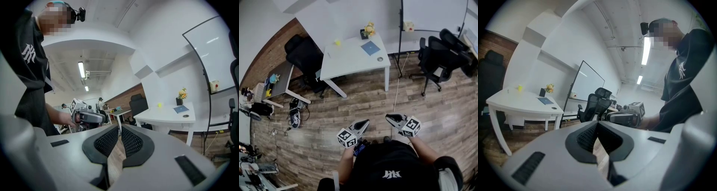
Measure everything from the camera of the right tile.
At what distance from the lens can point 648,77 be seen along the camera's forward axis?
2894 mm

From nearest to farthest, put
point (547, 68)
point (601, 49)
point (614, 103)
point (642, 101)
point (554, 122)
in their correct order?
point (547, 68) → point (554, 122) → point (601, 49) → point (614, 103) → point (642, 101)

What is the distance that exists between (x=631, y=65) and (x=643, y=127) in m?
3.66

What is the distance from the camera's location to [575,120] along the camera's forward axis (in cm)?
184.5

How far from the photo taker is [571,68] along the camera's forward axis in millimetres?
1221

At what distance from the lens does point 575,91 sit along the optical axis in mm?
1202

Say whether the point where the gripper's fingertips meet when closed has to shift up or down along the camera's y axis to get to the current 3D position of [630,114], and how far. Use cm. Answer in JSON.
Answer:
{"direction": "down", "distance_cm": 2.2}

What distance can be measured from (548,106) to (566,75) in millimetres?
927

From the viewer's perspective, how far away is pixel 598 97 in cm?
99.9

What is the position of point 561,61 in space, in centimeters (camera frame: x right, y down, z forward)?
(-72.9, -66.7, 92.6)

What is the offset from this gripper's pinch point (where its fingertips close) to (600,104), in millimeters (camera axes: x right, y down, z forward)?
(43, 129, 937)

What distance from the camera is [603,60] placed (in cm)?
202.5

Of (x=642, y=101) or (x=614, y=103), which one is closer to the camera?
(x=614, y=103)

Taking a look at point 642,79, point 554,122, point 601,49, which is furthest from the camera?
point 642,79

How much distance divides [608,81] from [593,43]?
1.87m

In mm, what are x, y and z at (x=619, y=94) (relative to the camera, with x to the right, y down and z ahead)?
(2141, 32, 5221)

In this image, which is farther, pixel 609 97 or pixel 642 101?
pixel 642 101

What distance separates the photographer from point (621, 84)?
5.34 metres

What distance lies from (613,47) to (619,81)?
3275 millimetres

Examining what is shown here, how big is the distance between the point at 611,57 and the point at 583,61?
2018 mm

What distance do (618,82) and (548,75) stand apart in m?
4.55

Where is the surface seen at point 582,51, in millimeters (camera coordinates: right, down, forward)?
(-392, -1085, 1187)

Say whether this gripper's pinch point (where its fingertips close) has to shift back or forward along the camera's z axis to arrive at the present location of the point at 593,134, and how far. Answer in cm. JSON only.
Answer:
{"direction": "back", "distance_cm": 2.2}

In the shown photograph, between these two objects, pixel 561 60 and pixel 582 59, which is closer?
pixel 561 60

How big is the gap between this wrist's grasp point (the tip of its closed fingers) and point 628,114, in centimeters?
13.7

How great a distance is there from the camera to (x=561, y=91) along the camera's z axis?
119.7 cm

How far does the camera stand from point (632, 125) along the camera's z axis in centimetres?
19.2
